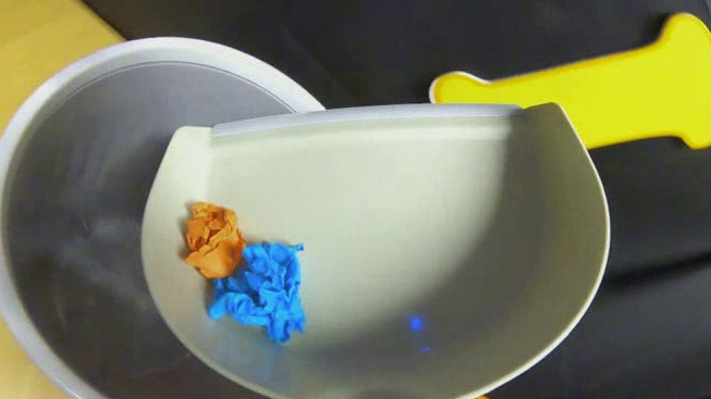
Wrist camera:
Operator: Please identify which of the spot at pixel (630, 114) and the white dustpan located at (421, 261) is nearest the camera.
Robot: The white dustpan located at (421, 261) is nearer.
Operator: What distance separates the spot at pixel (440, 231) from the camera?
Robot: I'd estimate 15.5 cm.
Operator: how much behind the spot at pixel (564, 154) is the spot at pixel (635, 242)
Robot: by 21.7 cm
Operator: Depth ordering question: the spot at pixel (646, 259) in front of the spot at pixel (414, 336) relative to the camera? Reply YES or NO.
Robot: NO.
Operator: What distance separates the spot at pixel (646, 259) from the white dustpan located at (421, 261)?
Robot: 45.1 cm
